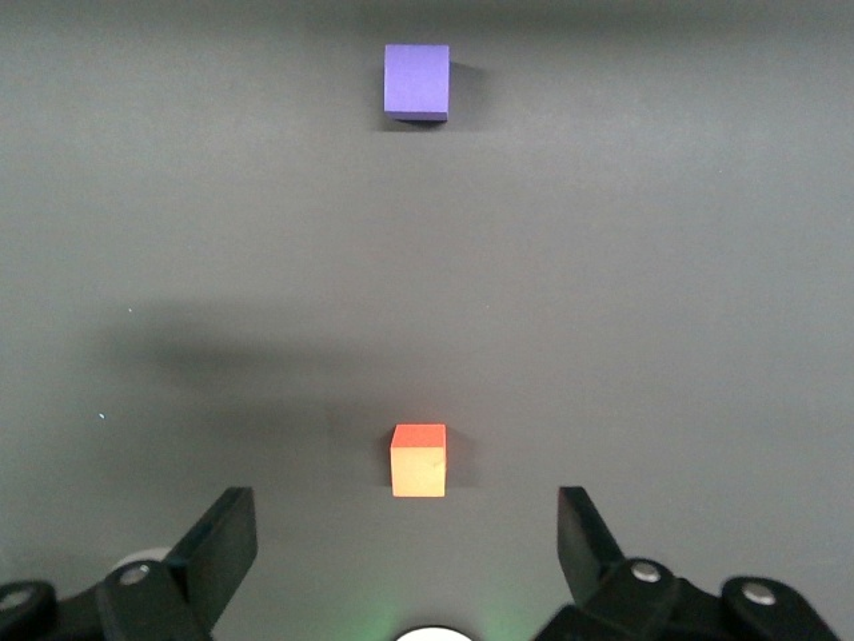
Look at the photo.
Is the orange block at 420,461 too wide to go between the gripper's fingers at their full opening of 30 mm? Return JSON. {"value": true}
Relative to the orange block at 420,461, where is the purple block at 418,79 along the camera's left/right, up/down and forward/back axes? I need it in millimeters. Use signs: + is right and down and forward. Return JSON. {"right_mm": -1, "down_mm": -386, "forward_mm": -87}
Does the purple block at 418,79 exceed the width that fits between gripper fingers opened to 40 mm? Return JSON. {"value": true}
